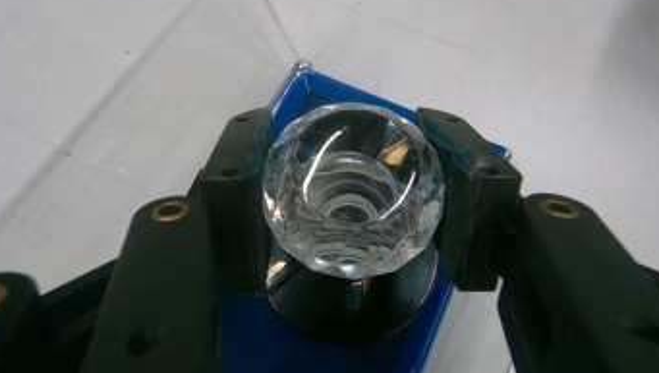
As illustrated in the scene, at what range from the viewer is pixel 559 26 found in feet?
0.62

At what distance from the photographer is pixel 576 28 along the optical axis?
188mm

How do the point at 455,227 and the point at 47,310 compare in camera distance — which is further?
the point at 455,227

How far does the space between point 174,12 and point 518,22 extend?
16.1 cm

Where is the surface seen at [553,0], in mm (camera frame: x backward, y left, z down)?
(-194, -105, -87)

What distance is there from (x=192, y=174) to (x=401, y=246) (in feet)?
0.34

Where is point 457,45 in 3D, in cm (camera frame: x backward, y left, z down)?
(-18.5, -5.7, -6.3)

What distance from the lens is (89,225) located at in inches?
6.15

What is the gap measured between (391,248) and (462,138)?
30 mm

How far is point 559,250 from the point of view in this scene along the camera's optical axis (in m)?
0.07

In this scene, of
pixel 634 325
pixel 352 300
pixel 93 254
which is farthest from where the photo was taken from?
pixel 93 254

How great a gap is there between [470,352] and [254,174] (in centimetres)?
9.8

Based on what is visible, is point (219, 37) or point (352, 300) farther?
point (219, 37)

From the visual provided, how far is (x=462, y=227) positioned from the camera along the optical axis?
0.08 m

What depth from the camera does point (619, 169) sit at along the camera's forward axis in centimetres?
16.1

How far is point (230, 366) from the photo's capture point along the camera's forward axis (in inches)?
4.84

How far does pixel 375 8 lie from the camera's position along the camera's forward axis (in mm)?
194

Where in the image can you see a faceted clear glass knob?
(352, 190)
